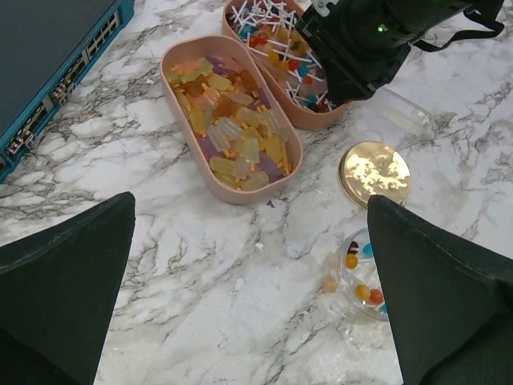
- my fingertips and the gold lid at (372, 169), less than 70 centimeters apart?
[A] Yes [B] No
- A
